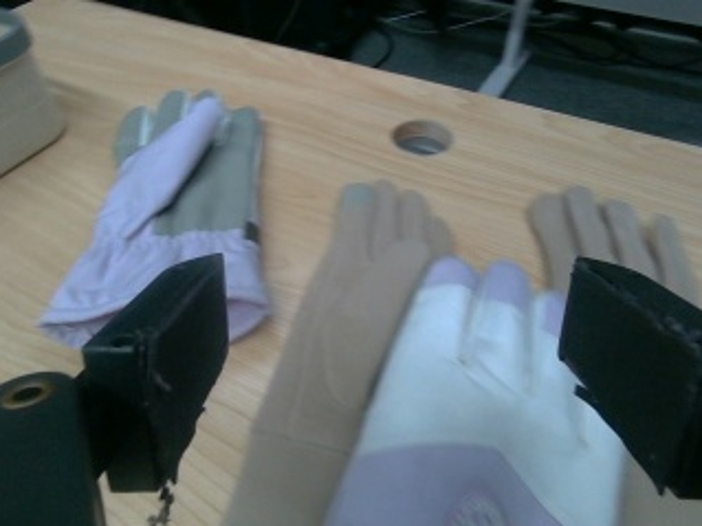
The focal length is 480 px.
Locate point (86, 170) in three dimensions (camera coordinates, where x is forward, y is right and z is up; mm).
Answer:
(372, -207, 73)

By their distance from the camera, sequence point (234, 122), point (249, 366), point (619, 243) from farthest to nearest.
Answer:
point (234, 122) > point (619, 243) > point (249, 366)

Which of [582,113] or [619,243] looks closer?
[619,243]

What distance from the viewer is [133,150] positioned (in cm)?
35.0

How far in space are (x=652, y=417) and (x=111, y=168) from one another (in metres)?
0.394

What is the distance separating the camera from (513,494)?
0.599ft

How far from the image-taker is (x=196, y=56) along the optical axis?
1.610 ft

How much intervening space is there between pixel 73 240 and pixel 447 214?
25.7 cm

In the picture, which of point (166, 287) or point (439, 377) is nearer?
point (166, 287)

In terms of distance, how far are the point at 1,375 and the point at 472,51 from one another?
5.962 feet

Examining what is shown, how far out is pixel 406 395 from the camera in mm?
203

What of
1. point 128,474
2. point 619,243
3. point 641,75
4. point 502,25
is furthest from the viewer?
point 502,25

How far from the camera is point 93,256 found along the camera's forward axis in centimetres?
26.8

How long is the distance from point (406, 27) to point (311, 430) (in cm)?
193.8

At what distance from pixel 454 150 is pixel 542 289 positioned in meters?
0.142

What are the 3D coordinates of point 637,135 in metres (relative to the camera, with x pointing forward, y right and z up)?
(0.389, 0.233, 0.104)

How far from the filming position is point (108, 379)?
63mm

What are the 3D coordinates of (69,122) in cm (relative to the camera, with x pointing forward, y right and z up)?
(41.7, -24.8, 12.4)

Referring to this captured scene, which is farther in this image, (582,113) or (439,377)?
(582,113)

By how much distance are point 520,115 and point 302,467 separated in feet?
1.099

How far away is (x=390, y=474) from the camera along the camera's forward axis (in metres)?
0.182

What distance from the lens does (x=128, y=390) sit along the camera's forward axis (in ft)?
0.209

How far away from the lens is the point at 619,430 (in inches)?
3.22
